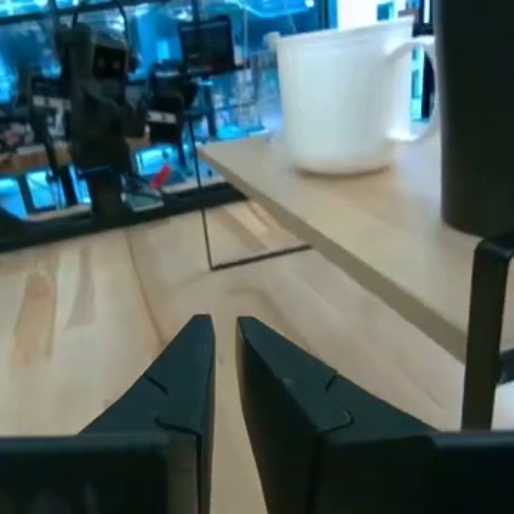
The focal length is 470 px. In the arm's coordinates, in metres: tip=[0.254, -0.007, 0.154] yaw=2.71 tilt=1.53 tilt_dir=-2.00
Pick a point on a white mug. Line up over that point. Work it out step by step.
White mug: pixel (343, 66)
Going straight down, the gripper lands: below the image
Offset right in the image: about 0.084 m
Offset up in the image: about 0.196 m
Image right, in the arm's axes = (cos(yaw), sin(yaw)) = (cos(2.71), sin(2.71)) = (-0.908, 0.418)
Image up, in the arm's axes = (-sin(yaw), cos(yaw)) = (-0.418, -0.908)
Move = offset right * image right + offset up * image up = 0.084 * (-0.908, 0.418) + 0.196 * (-0.418, -0.908) = (-0.158, -0.143) m
Goal = tip + move = (0.254, -0.007) + (-0.158, -0.143) = (0.096, -0.150) m
Length of the move = sqrt((-0.158)^2 + (-0.143)^2) = 0.213 m
Already lined up (within 0.02 m)? 0.213 >= 0.02, so no
